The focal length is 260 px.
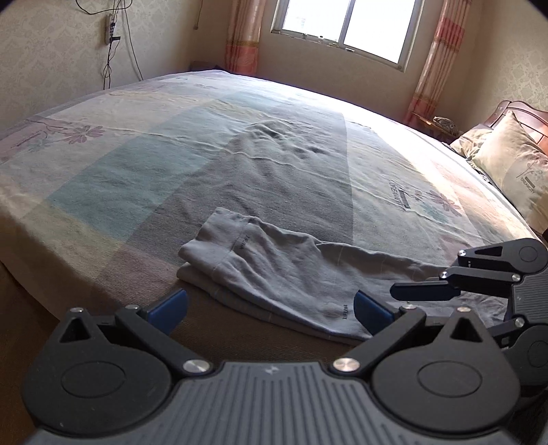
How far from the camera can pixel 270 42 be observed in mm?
2092

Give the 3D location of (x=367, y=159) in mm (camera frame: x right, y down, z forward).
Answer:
(233, -172, 570)

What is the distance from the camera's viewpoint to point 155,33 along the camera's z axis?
1392mm

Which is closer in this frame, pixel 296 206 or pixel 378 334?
pixel 378 334

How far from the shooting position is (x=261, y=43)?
210.5 cm

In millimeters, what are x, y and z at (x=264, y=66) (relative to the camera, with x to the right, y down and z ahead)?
(-68, -1698, 2246)

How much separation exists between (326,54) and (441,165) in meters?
2.002

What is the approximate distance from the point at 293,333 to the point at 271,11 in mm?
2868

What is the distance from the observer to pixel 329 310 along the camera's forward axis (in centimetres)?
22.1

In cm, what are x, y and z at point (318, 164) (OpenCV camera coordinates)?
(8.9, -12.6, 46.9)

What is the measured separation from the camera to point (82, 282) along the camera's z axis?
19.3 cm

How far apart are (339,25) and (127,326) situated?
2939 mm

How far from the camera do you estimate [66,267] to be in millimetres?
197

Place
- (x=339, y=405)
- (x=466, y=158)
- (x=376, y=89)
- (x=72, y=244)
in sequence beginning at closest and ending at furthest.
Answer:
(x=339, y=405), (x=72, y=244), (x=466, y=158), (x=376, y=89)

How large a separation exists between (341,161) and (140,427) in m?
0.543

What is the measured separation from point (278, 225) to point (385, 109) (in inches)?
101.95

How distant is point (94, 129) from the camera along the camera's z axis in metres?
0.438

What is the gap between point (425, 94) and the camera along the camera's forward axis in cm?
191.3

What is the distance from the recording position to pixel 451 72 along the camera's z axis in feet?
5.664

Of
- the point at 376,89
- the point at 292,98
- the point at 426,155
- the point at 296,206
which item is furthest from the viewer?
the point at 376,89

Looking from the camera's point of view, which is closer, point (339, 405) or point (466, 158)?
point (339, 405)

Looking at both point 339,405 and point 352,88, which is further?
point 352,88

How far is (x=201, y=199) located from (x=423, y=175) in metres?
0.618
